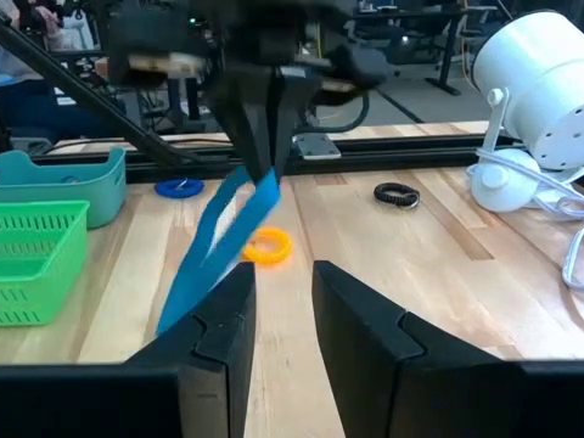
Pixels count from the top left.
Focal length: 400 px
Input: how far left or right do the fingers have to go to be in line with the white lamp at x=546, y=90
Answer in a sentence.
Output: With respect to the gripper tips, the lateral displacement of the white lamp at x=546, y=90 is 27.2 centimetres right.
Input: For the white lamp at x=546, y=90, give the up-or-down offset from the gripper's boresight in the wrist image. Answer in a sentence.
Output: In the eye-in-hand camera, the up/down gap between the gripper's aim and the white lamp at x=546, y=90 is 3.6 centimetres up.
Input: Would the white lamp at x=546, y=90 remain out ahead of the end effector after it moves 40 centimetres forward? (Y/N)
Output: N
